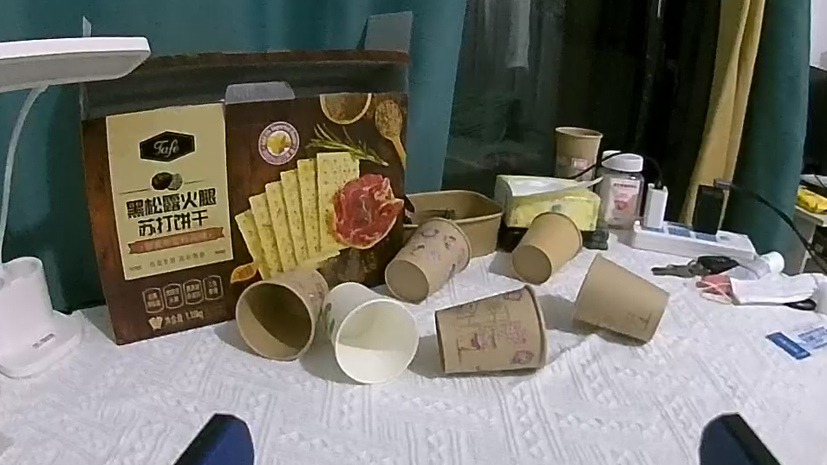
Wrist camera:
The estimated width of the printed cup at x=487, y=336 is 61mm.
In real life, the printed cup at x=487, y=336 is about 87mm long.
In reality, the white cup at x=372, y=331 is 84mm wide.
